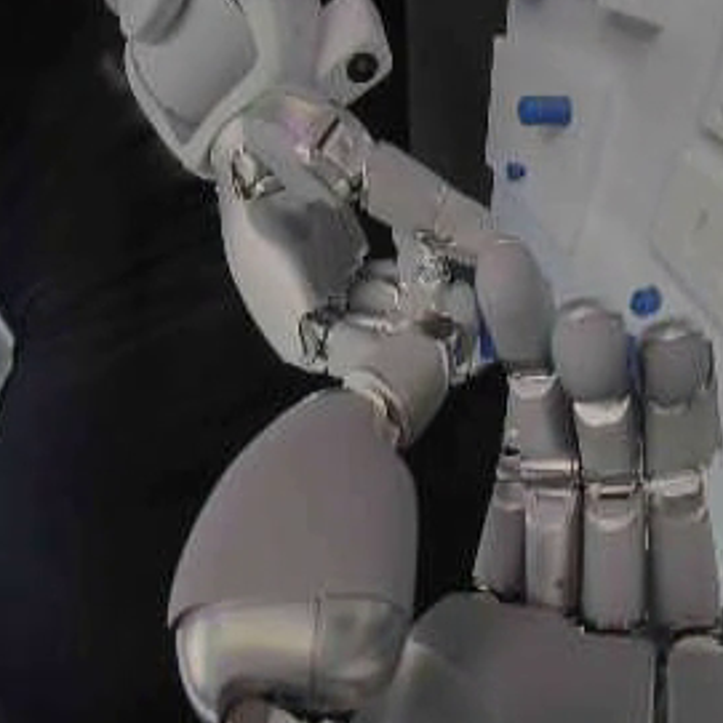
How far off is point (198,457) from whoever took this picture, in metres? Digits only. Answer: 0.80
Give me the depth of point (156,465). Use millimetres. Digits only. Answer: 804
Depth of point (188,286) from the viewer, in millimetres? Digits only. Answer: 1153
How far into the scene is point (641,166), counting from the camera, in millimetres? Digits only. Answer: 161
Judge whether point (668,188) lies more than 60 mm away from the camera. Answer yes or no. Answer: yes
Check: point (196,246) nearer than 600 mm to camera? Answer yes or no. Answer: no
